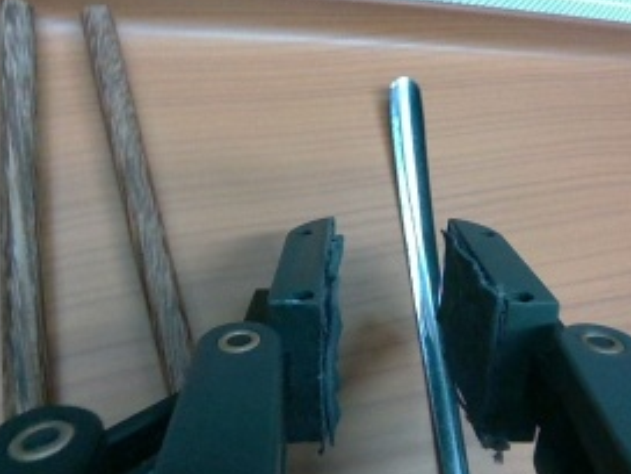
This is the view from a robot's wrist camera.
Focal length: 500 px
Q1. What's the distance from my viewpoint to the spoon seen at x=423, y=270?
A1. About 124 mm.

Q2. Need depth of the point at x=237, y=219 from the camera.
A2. That's 116 mm.

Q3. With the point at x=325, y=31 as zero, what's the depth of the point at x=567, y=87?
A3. It's 28 mm farther away.

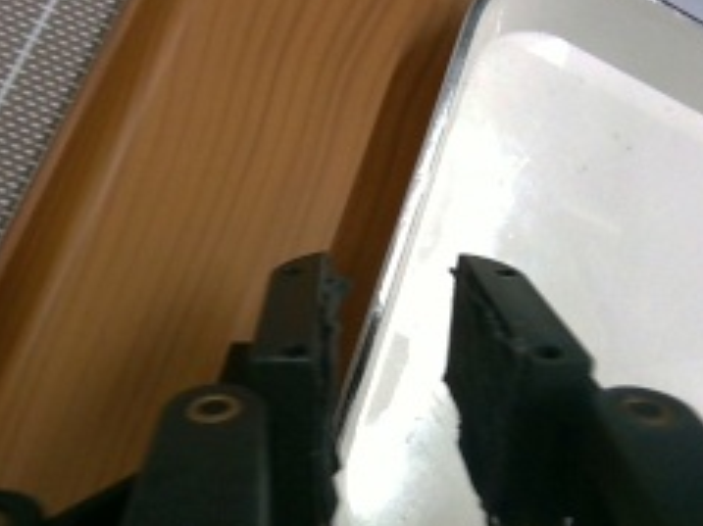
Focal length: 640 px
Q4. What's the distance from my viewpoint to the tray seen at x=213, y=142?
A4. About 134 mm.

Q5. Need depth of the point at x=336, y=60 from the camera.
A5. That's 147 mm.

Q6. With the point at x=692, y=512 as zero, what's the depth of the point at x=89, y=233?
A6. It's 68 mm farther away.

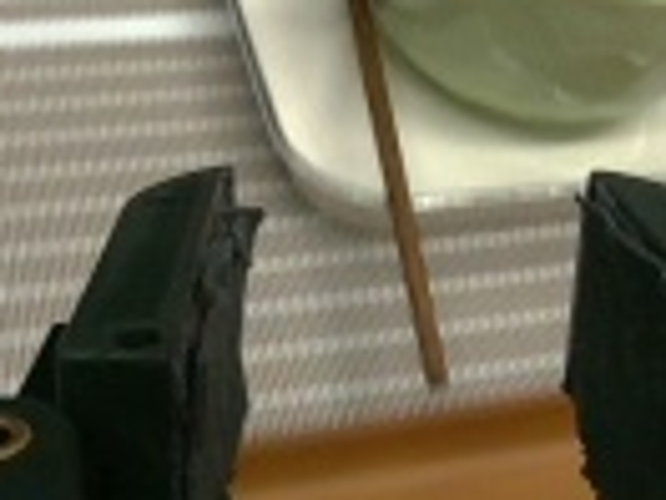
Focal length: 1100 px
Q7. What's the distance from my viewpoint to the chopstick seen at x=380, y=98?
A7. About 272 mm.

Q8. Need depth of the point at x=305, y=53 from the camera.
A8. That's 316 mm.

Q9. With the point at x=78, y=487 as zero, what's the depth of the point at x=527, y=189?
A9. It's 205 mm farther away.

